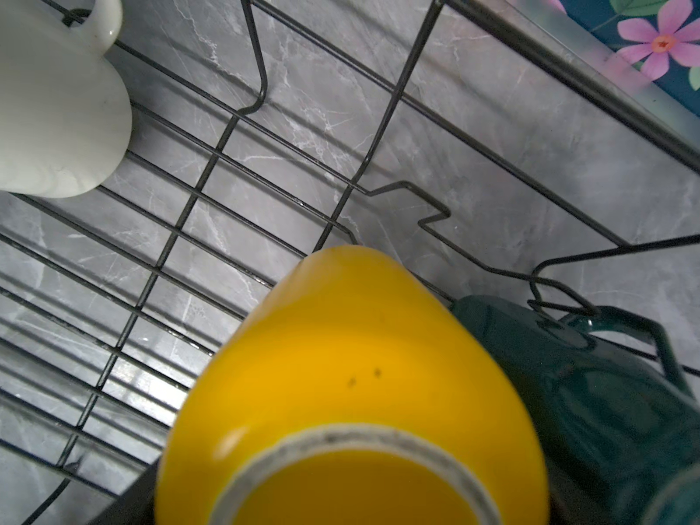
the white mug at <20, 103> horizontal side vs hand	left
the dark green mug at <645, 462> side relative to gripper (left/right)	right
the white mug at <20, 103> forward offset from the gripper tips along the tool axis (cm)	6
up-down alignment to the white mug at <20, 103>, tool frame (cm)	up: 9
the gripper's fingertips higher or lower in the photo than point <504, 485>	higher
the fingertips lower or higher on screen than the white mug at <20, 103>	lower
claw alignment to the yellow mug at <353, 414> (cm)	right: 0; up: 4
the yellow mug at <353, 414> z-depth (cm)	5
